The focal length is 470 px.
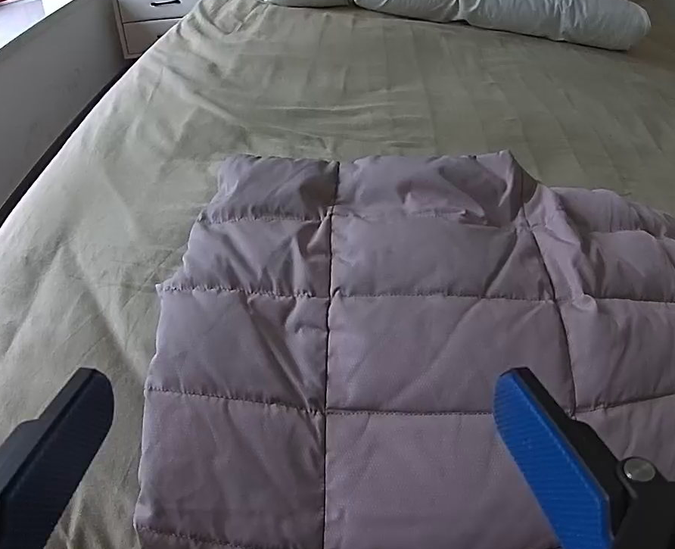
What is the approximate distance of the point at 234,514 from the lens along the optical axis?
0.203m

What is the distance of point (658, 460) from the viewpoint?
208 millimetres

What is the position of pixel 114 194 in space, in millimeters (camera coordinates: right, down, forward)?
(-238, -82, 451)

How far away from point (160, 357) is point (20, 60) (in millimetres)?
1370

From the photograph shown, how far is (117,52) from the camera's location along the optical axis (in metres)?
1.622

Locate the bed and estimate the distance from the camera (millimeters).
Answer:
(376, 104), 608 millimeters

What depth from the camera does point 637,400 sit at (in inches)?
8.92

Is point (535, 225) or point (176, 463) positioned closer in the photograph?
point (176, 463)

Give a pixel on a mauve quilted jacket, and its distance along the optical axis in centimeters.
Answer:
[452,377], 23.9 centimeters

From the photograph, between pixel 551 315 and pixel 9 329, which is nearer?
pixel 551 315

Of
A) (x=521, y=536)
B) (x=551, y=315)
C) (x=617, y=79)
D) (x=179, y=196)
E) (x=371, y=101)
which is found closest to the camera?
(x=521, y=536)

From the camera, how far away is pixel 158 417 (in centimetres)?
22.5

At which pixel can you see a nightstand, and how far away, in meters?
(164, 2), 1.469 meters

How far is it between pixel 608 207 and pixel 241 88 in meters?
0.513

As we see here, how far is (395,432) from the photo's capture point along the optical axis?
229 mm

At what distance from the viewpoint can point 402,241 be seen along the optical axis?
0.962ft

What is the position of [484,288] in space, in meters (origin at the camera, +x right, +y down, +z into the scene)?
(0.089, 0.009, 0.270)

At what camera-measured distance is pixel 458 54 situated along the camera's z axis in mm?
766

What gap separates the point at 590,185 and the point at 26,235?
0.657m

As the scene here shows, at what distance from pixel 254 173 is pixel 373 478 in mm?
241
